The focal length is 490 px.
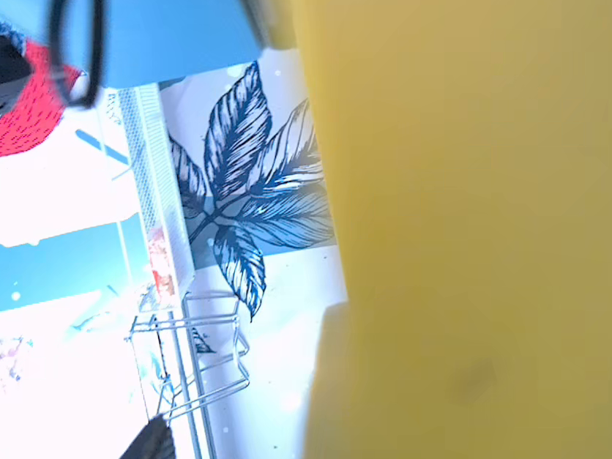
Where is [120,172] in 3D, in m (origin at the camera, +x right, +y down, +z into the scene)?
(-0.243, -0.073, 0.641)

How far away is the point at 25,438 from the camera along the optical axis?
74.4 centimetres

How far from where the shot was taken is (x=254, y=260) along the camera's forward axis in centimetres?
67.1

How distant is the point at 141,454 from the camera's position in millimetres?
89

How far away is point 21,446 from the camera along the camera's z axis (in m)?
0.75

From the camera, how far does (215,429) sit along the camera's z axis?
73.1cm

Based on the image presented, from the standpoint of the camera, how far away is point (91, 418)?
2.405ft

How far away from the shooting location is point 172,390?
0.69 meters

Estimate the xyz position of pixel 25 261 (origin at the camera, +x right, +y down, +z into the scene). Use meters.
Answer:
(-0.378, 0.036, 0.675)

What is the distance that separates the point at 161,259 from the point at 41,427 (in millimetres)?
361

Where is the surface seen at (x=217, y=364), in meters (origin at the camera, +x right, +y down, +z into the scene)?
(-0.122, 0.168, 0.707)

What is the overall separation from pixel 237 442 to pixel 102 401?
0.644ft

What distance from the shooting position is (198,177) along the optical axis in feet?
2.11

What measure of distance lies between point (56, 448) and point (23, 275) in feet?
0.79

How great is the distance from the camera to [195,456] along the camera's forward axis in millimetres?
723
